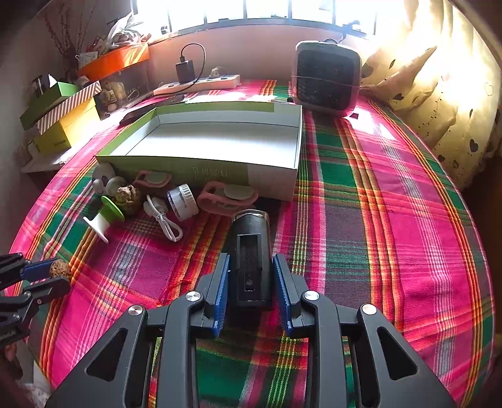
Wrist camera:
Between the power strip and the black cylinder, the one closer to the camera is the black cylinder.
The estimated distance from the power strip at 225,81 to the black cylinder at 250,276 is 0.48 m.
